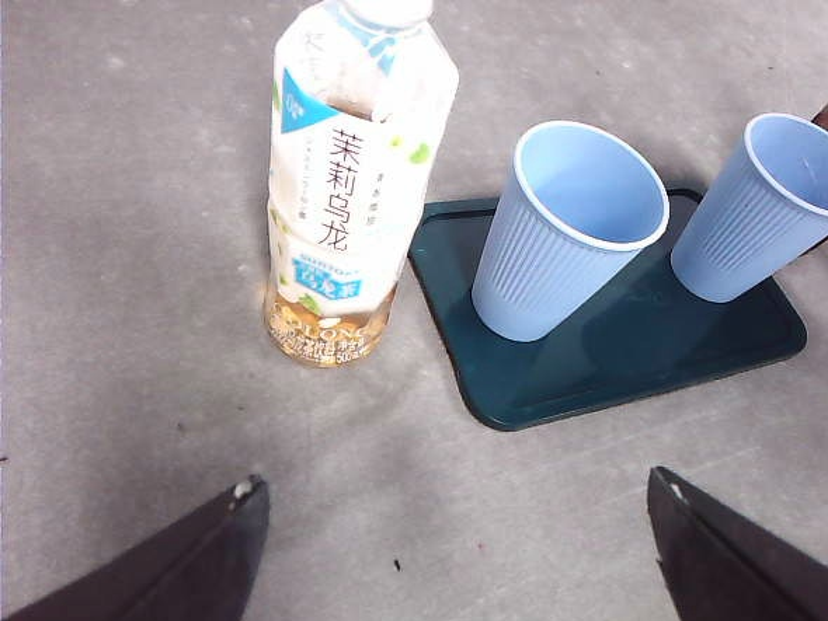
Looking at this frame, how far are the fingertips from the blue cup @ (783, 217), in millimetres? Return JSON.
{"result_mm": 337}
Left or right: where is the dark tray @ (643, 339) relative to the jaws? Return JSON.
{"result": "right"}
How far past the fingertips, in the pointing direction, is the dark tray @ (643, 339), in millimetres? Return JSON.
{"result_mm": 296}
